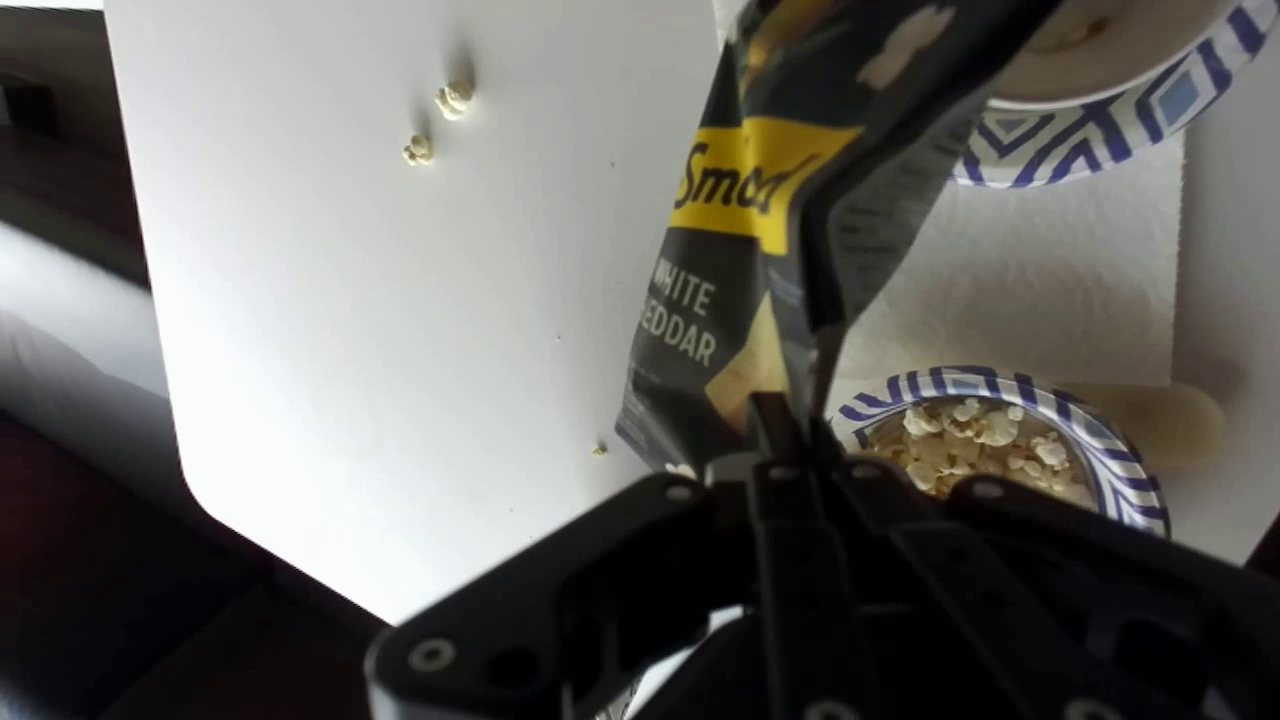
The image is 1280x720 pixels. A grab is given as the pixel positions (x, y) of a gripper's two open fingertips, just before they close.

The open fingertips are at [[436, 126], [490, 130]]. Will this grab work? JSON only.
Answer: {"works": false, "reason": "slips"}

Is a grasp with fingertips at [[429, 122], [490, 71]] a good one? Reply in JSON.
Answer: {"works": true}

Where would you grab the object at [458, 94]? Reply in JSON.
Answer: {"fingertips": [[445, 69], [473, 129]]}

